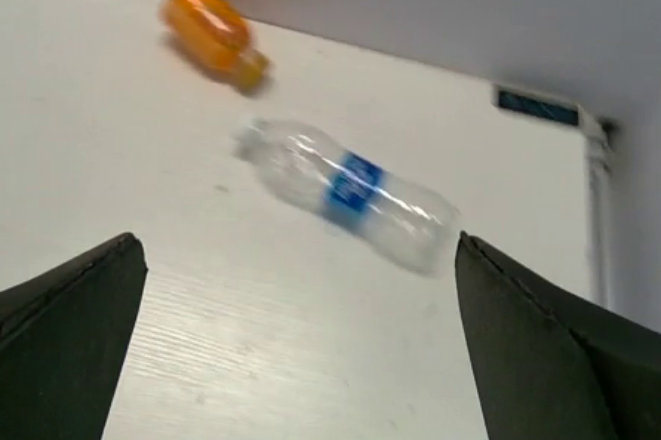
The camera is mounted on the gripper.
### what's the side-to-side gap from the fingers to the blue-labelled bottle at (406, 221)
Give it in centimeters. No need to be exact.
8 centimeters right.

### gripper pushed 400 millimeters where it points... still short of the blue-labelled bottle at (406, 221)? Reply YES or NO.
NO.

